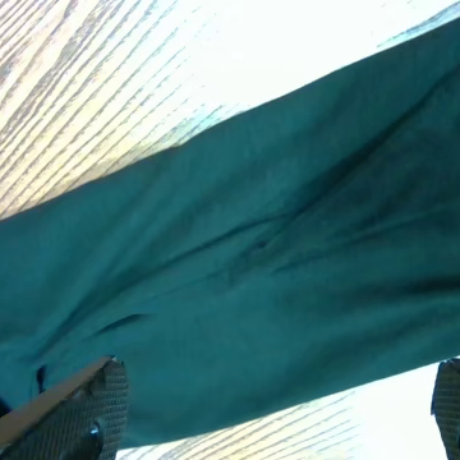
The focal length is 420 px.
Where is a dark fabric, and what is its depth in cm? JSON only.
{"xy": [378, 229], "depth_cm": 26.2}
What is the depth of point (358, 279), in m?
0.276
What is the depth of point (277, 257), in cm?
28.1
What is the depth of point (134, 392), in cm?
34.9
